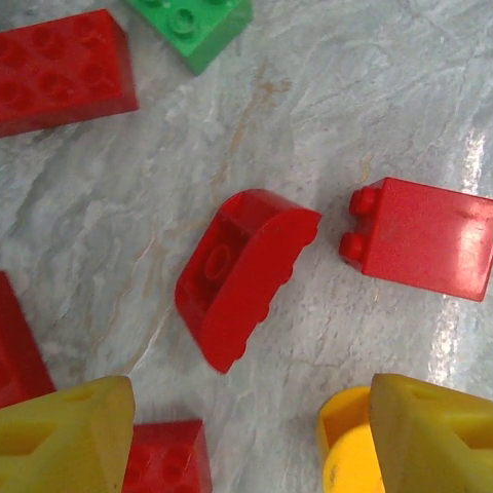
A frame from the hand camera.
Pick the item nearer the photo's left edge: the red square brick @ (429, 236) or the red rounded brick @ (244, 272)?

The red rounded brick.

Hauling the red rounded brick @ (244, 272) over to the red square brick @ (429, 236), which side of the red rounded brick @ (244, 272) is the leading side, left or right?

Right.

